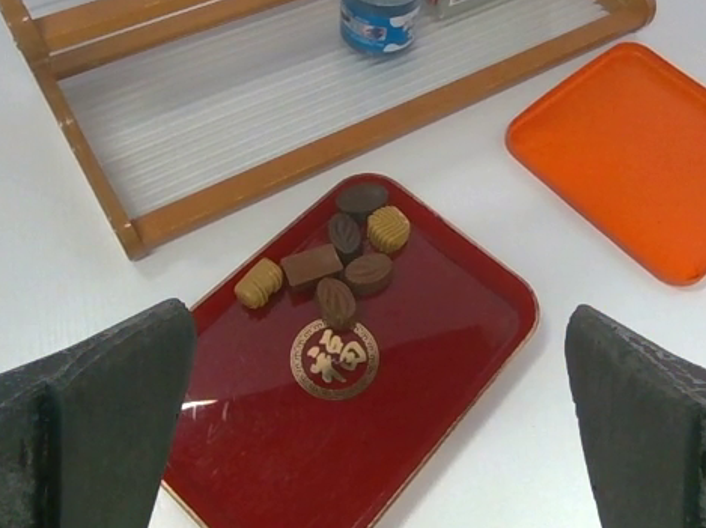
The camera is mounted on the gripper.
Q: If this photo were mirrored side-to-side, on which side of centre would the orange lid be: right or left?
A: Left.
Q: Pulling the orange lid toward the side edge of the photo it's farthest from: right or left?
A: Left.
